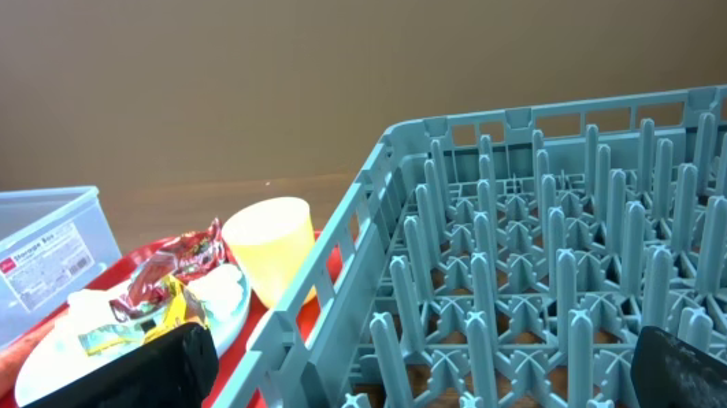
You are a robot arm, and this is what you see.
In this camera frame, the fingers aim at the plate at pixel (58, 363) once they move down.
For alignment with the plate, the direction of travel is left.
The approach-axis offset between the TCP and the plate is 7.7 in.
